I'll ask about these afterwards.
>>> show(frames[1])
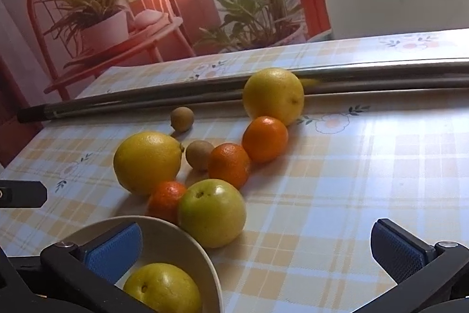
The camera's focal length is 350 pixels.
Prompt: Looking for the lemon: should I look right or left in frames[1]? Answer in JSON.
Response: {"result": "left"}

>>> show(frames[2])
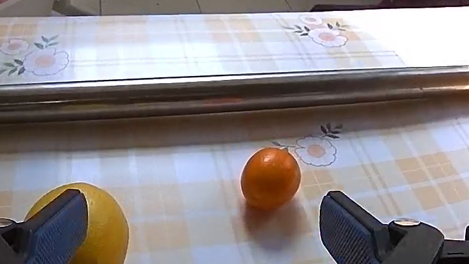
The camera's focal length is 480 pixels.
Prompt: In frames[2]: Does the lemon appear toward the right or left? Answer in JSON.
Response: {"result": "left"}

